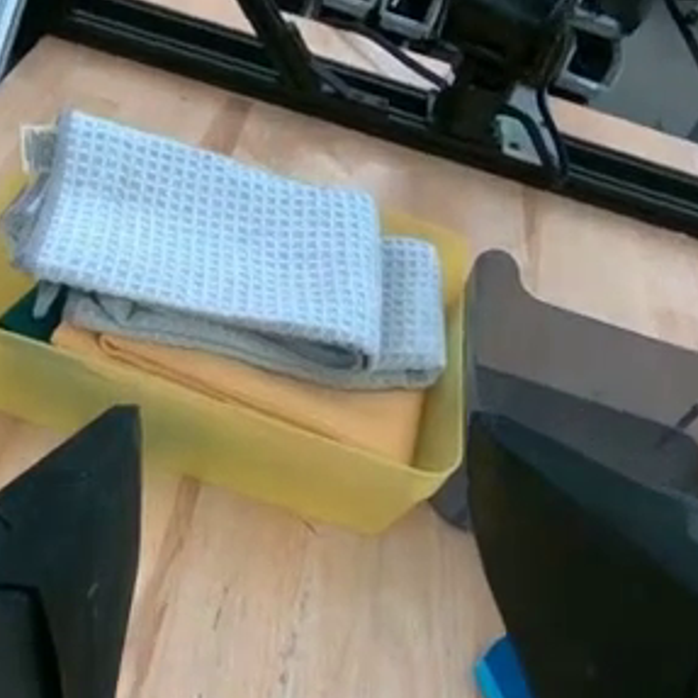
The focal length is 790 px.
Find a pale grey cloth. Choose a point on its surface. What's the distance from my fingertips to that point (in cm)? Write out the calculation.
Where the fingertips would meet: pixel (313, 442), depth ≈ 10.9 cm
Pale grey cloth: pixel (215, 256), depth ≈ 39.6 cm
Forward = object depth − fingertip depth = 39.6 − 10.9 = 28.7 cm
Right of the fingertips ≈ -2.2 cm
Down from the fingertips ≈ -4.5 cm
Straight-line distance = √(forward² + right² + down²) = √(28.7² + (-2.2)² + (-4.5)²) = 29.1 cm
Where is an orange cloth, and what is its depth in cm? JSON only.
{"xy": [370, 419], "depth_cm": 38.8}
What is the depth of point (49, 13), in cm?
62.5
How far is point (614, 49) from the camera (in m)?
2.127
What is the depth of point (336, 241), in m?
0.403
